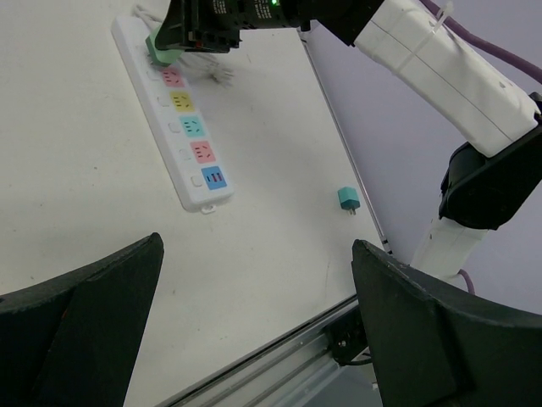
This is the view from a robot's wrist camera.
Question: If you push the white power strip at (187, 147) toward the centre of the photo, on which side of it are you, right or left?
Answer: left

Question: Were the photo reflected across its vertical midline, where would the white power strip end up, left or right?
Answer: right

